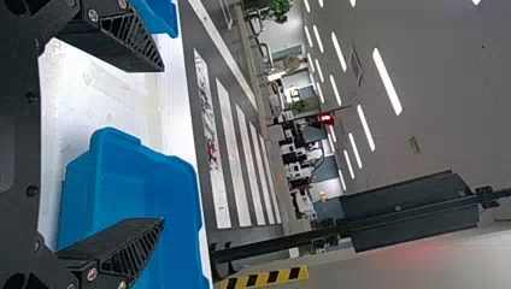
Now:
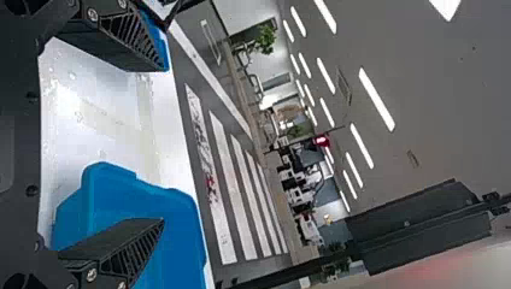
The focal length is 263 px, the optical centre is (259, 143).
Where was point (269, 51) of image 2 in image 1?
[283, 20]
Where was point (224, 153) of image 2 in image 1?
[228, 122]
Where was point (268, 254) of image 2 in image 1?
[262, 223]
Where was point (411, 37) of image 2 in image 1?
[433, 19]
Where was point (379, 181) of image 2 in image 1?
[378, 163]
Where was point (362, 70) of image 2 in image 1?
[376, 50]
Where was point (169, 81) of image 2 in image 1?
[177, 45]
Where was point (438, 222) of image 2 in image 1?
[428, 209]
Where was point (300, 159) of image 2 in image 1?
[303, 135]
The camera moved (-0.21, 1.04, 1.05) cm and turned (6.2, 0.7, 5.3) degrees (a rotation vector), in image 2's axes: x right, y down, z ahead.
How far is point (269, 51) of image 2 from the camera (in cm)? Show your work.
In image 1: (283, 20)
Lens distortion: small
Without the rotation = (283, 20) rotated by (-6.2, -0.7, -5.3) degrees = (269, 52)
Shift in y = 52 - 51 = 1 px, too small to triangulate
Depth by eye: about 743.9 cm
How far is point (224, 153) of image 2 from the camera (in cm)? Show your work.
In image 1: (228, 122)
Lens distortion: small
Without the rotation = (228, 122) rotated by (-6.2, -0.7, -5.3) degrees = (224, 154)
Shift in y = 154 - 153 = 1 px, too small to triangulate
Depth by eye: about 401.0 cm
